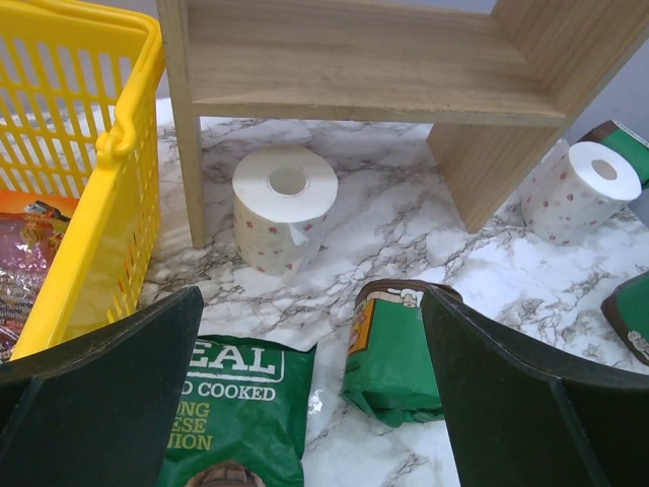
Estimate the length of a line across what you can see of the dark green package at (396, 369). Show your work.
Actual span ≈ 14.0 cm
Endpoints: (388, 425), (411, 280)
Span in the image = √((411 − 388)² + (425 − 280)²) = 147 px
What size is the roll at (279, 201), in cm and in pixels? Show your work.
Actual span ≈ 15.1 cm
Endpoints: (258, 270), (297, 146)
Span in the image = √((297 − 258)² + (270 − 146)²) = 130 px
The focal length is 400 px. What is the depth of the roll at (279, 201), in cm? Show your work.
Distance = focal length × actual span / span in the image = 400 × 15.1 / 130 = 46.5 cm
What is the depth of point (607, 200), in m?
0.519
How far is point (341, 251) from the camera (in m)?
0.524
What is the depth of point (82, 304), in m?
0.245
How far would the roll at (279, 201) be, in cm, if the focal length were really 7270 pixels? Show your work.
Distance = focal length × actual span / span in the image = 7270 × 15.1 / 130 = 844.4 cm
